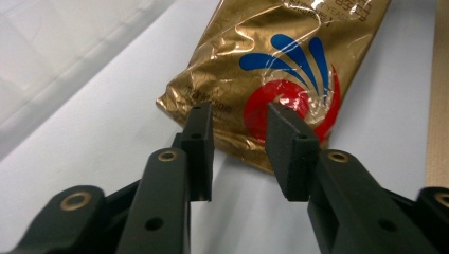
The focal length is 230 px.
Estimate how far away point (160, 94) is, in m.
0.160
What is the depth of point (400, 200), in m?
0.066
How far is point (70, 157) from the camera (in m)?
0.135
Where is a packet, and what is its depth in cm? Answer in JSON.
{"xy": [281, 50], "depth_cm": 11.3}
